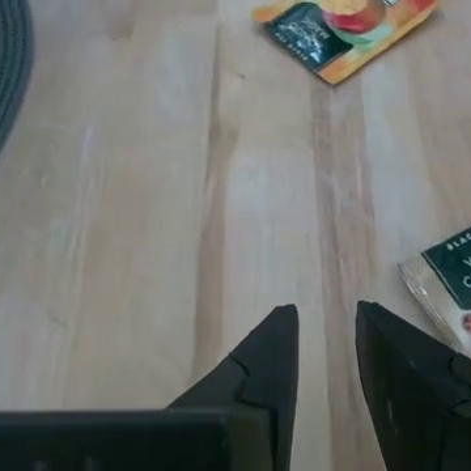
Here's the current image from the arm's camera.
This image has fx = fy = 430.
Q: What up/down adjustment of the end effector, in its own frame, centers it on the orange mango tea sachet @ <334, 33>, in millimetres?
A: The up/down move of the end effector in its own frame that lines it up with the orange mango tea sachet @ <334, 33> is 80 millimetres up.
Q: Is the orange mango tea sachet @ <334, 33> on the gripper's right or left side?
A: To grasp the orange mango tea sachet @ <334, 33>, the jaws have to slide right.
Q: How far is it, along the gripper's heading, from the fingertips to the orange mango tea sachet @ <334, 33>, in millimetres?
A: For the fingertips to be even with the orange mango tea sachet @ <334, 33>, the arm must advance 134 millimetres.
